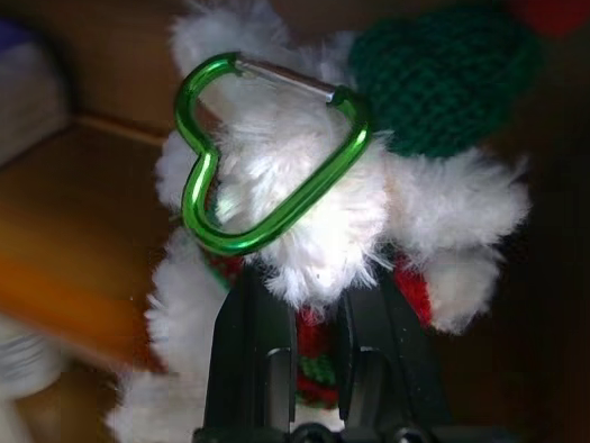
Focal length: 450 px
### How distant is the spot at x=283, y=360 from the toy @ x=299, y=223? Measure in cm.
2.4 cm.

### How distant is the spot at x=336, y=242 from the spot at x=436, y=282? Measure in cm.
3.5 cm.

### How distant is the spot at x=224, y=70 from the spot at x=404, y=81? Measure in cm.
3.6 cm.

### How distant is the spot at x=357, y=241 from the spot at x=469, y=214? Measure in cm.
2.8 cm.

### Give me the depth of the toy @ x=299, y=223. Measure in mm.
81 mm.

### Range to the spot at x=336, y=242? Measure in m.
0.082 m.

